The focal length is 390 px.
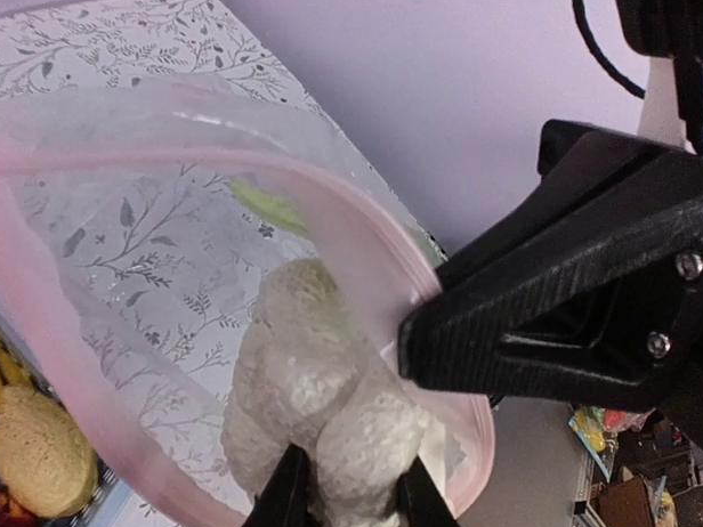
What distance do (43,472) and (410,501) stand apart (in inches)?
8.42

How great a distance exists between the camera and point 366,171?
61.4cm

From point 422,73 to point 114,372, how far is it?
572 millimetres

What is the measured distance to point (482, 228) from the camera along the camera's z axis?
64.4 centimetres

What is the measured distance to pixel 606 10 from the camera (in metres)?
0.39

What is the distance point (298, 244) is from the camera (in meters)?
0.45

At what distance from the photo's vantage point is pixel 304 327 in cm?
9.9

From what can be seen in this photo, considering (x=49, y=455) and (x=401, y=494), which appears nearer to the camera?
(x=401, y=494)

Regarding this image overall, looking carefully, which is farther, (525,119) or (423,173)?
(423,173)

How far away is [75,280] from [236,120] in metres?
0.29

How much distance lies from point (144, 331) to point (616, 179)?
33.2 cm

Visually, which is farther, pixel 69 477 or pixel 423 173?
pixel 423 173

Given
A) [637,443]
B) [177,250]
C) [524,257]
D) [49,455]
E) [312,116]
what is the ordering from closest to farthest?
[524,257], [49,455], [177,250], [312,116], [637,443]

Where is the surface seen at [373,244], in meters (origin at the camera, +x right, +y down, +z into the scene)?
(0.004, -0.003, 0.062)

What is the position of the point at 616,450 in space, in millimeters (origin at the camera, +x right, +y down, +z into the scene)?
(629, 442, 702)

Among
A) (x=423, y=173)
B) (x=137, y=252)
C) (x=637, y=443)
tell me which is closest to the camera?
(x=137, y=252)

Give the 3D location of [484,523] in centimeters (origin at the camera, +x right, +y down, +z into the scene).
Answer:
(18.1, 35.3, 42.8)

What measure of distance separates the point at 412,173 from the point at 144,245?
0.46m

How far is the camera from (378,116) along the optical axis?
2.059 ft

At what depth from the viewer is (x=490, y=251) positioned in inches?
2.59

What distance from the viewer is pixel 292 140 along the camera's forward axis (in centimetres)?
52.1

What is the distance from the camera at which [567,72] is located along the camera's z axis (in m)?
0.46

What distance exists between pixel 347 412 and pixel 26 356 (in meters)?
0.21
